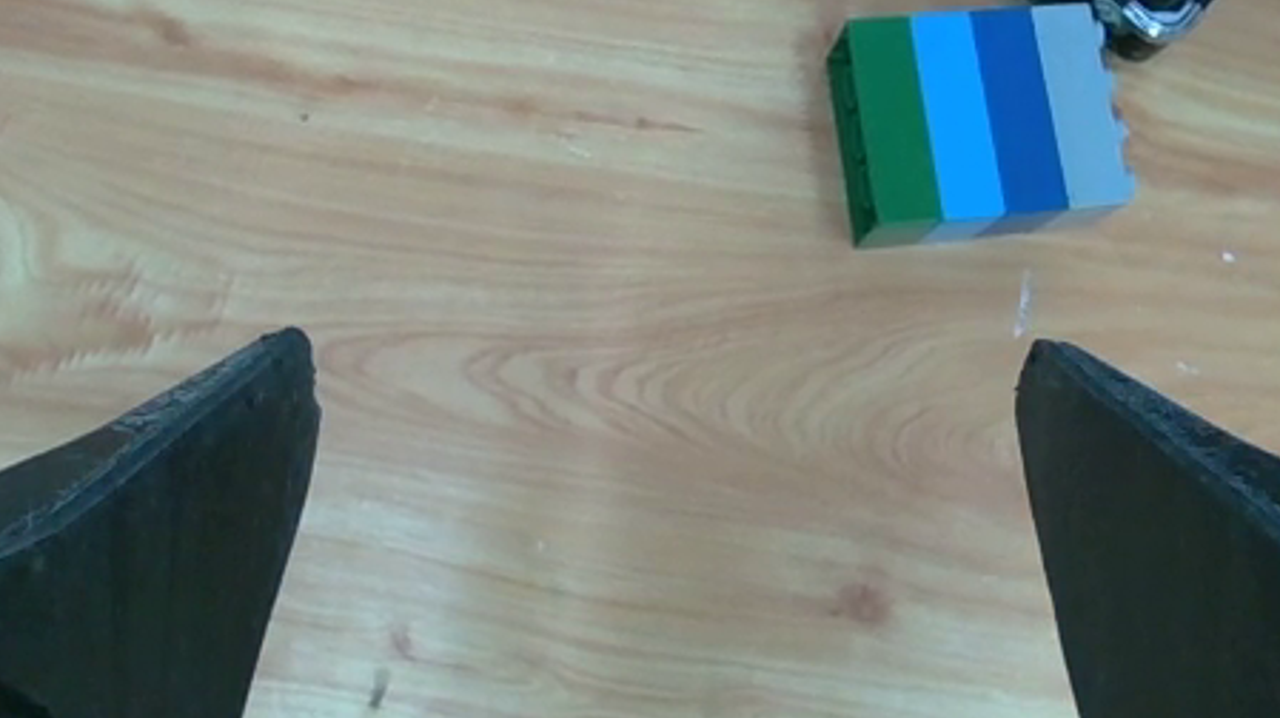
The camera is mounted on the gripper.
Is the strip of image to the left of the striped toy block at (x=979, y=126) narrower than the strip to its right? no
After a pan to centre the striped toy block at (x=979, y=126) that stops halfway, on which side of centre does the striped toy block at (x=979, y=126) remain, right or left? right
